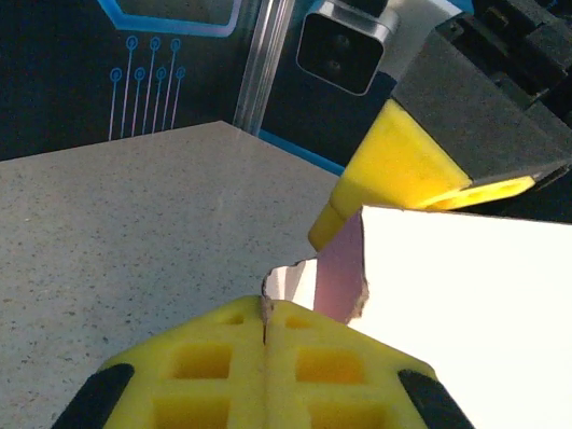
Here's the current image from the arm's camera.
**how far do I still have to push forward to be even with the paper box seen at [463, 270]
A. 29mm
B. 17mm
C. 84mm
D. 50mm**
A.

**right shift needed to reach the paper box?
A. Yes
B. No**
A.

